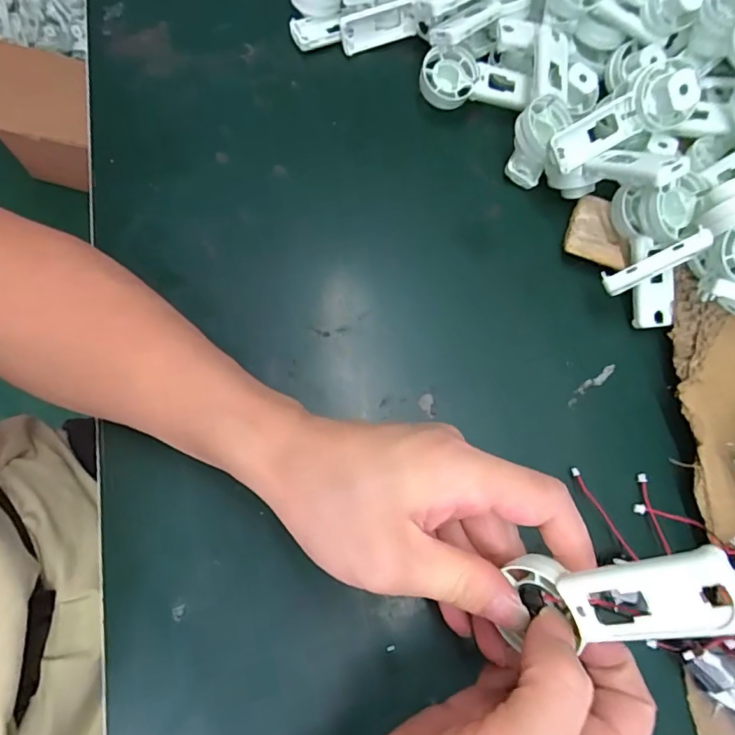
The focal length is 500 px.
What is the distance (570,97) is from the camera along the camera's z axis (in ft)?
1.13

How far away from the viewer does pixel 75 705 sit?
1.038 feet

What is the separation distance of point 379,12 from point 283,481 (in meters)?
0.36

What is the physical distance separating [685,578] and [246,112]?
37.8 cm

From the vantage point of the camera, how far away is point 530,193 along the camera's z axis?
0.35 m

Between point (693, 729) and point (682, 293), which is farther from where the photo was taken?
point (682, 293)

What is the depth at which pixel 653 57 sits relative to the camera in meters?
0.34

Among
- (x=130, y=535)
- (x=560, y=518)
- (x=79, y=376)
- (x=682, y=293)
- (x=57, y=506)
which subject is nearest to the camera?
(x=560, y=518)

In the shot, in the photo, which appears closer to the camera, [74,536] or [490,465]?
[490,465]

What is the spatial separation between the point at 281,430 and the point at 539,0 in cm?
38.0

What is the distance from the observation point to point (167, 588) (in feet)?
0.91

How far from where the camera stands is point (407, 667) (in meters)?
0.26

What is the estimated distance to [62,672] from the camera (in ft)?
1.02

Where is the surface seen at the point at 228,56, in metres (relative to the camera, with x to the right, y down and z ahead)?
(-0.106, -0.238, 0.384)

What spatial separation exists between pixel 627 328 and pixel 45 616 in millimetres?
410

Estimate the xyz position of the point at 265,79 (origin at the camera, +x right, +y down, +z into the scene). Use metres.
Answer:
(-0.076, -0.216, 0.378)

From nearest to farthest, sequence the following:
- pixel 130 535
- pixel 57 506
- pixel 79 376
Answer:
pixel 79 376, pixel 130 535, pixel 57 506

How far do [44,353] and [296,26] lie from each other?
0.987ft

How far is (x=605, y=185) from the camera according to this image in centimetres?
33.7

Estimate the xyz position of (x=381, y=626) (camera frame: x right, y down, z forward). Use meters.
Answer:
(0.008, 0.138, 0.268)

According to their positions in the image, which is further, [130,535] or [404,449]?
[130,535]

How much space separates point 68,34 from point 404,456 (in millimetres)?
1242

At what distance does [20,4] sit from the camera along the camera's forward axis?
971mm
